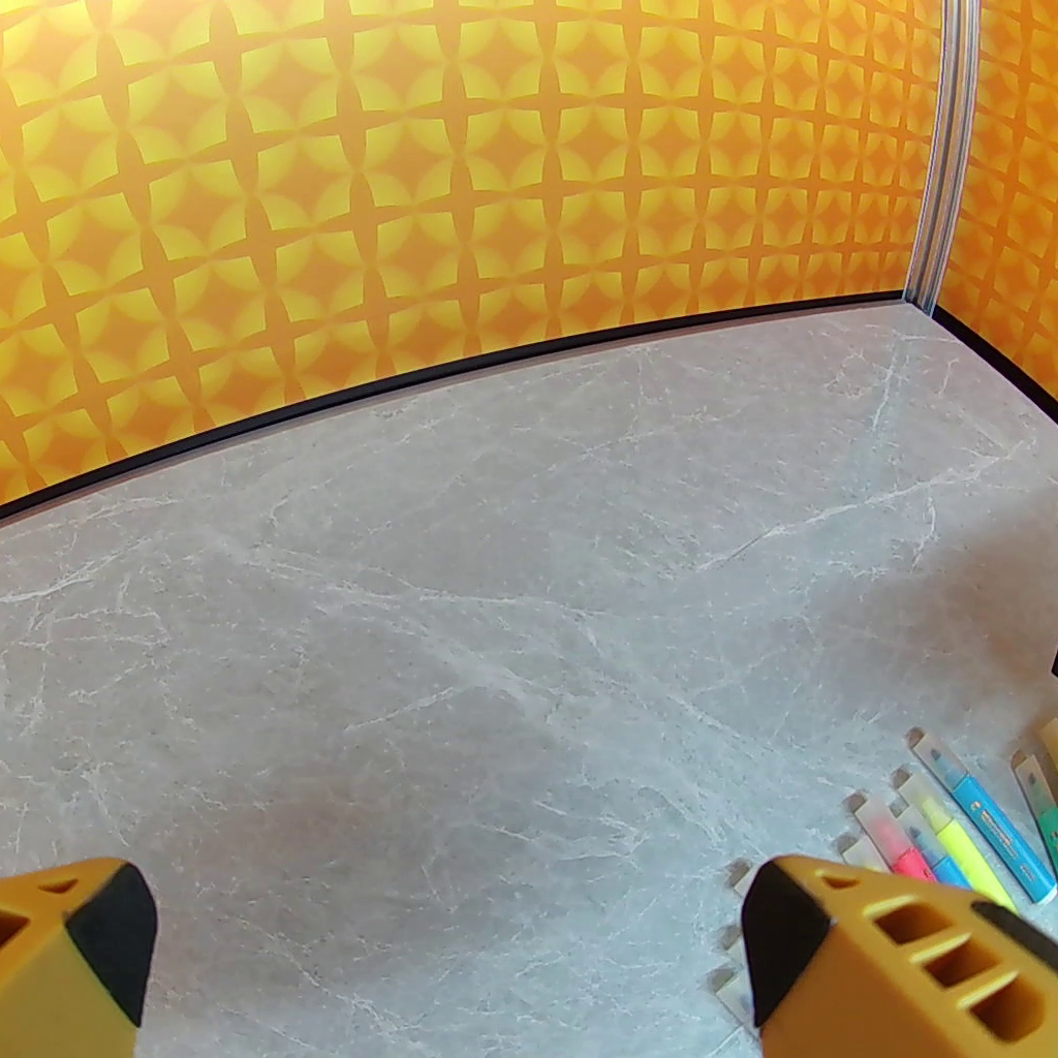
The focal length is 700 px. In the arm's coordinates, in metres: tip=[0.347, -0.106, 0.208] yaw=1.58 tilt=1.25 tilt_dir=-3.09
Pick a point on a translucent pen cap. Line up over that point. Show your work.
Translucent pen cap: at (941, 761)
Going straight down, the gripper lands at: (450, 1011)
Error right in the picture ≈ 0.264 m
Error up in the picture ≈ 0.074 m
Picture right, in the arm's axes = (cos(yaw), sin(yaw)) = (cos(1.58), sin(1.58)) = (-0.009, 1.000)
Picture up, in the arm's axes = (-sin(yaw), cos(yaw)) = (-1.000, -0.009)
Move = error right × picture right + error up × picture up = 0.264 × (-0.009, 1.000) + 0.074 × (-1.000, -0.009) = (-0.076, 0.263) m
New position = tip + move = (0.347, -0.106) + (-0.076, 0.263) = (0.271, 0.157) m
Distance to move = √((-0.076)² + 0.263²) = 0.274 m
Lined up to begin with (within 0.02 m)? 0.274 ≥ 0.02, so no
